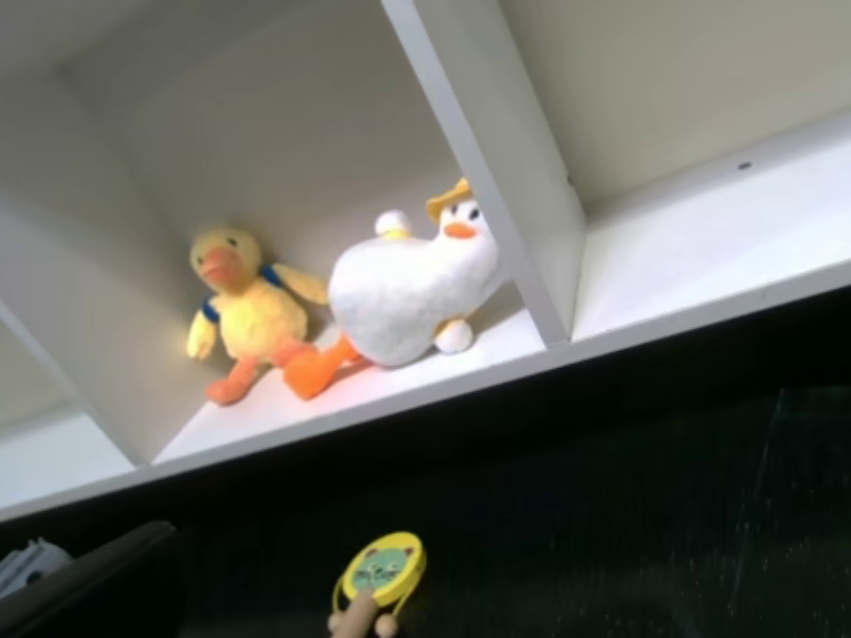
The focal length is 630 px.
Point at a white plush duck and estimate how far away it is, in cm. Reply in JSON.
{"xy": [408, 286], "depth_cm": 34.2}
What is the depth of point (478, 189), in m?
0.278
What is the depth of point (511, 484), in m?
0.383
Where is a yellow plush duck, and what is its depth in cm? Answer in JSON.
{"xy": [256, 315], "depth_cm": 45.7}
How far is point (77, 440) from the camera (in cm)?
55.1
